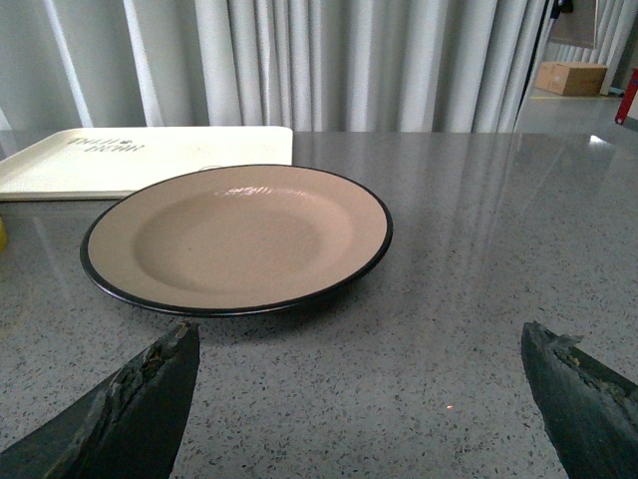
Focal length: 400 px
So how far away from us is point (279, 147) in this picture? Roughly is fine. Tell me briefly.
Around 61 cm.

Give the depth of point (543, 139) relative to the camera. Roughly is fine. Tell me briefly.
About 69 cm from the camera.

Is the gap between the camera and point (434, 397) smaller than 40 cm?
yes

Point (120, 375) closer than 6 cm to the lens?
no

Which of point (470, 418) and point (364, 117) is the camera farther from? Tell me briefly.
The farther one is point (364, 117).

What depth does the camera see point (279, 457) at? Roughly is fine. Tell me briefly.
Close to 19 cm.

